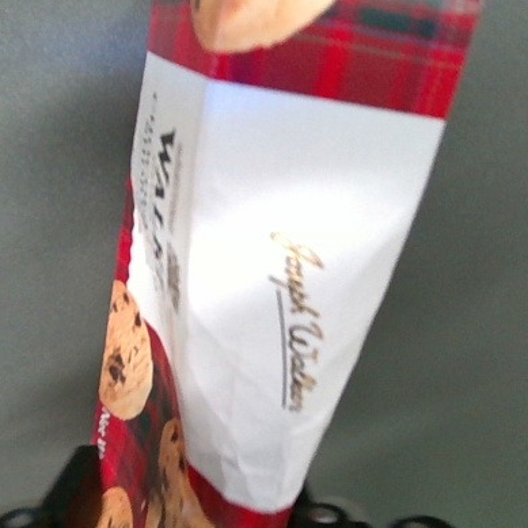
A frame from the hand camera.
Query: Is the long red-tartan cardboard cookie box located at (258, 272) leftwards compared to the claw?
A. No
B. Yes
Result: A
